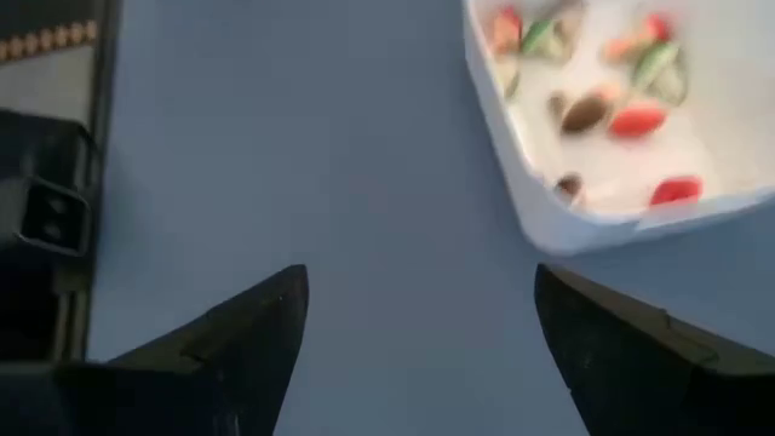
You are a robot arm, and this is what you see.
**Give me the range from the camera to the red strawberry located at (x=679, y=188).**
21.7 cm

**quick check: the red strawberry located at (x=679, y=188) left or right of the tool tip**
right

